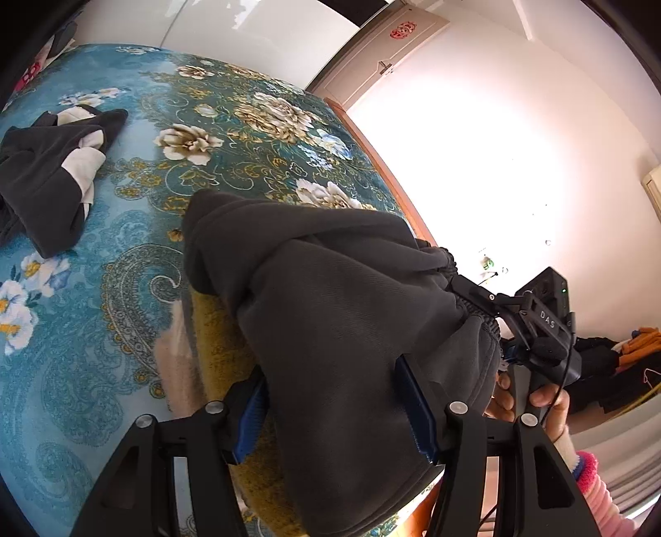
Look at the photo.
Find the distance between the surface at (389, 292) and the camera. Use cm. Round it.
Maybe 14 cm.
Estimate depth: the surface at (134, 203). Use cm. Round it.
Close to 29 cm.
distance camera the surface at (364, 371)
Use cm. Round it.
It's 11 cm away.
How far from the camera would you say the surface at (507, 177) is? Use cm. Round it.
It's roughly 144 cm from the lens.
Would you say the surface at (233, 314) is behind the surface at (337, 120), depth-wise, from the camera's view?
No
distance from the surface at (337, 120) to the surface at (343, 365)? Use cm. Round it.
Estimated: 131 cm.
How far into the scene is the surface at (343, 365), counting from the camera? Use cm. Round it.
I'd say 11 cm.
